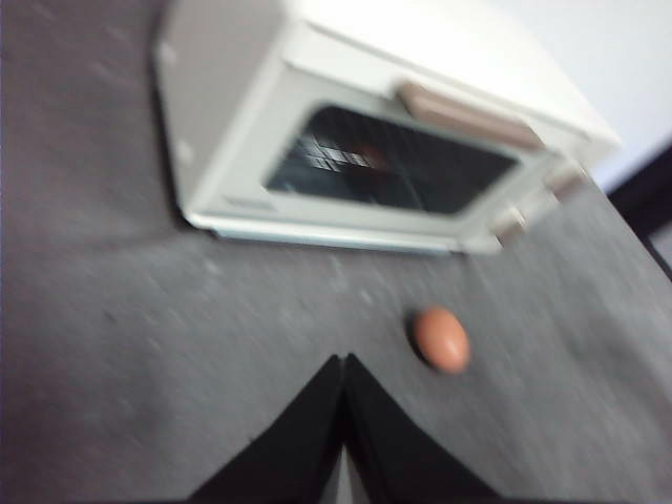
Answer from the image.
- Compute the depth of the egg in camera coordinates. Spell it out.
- forty-two centimetres
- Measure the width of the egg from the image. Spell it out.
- five centimetres
